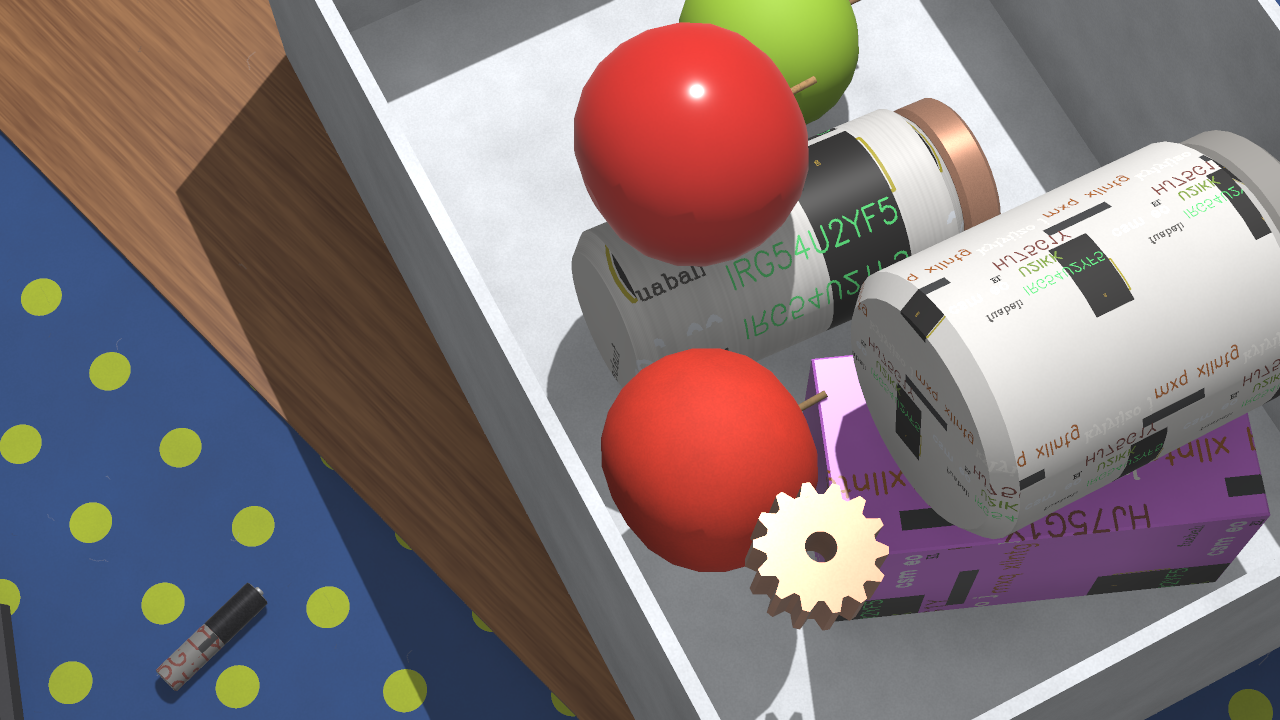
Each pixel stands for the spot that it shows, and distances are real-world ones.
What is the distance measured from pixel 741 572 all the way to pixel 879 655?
0.185 feet

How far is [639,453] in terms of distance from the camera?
68.8 cm

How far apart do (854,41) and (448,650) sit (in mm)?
265

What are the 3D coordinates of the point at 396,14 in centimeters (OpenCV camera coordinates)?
(-9.6, -13.6, 86.4)

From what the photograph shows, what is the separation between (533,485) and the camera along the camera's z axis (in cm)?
72.2

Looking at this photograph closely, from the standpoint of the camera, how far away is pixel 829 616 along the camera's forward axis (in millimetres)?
662

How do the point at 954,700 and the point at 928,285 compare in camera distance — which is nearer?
the point at 928,285

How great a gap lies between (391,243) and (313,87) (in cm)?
6.6

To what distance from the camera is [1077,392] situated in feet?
2.048

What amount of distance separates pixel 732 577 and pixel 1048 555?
117 mm

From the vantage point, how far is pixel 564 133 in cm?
84.3

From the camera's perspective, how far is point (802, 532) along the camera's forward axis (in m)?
0.666

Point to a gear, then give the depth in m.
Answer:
[825, 536], 0.670 m

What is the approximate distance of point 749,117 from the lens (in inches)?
26.85

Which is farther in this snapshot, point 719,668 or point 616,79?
point 719,668

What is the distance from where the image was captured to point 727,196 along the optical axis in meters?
0.684

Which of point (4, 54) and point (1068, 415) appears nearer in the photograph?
point (1068, 415)

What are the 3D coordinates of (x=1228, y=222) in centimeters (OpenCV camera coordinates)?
(17.3, -4.0, 64.3)
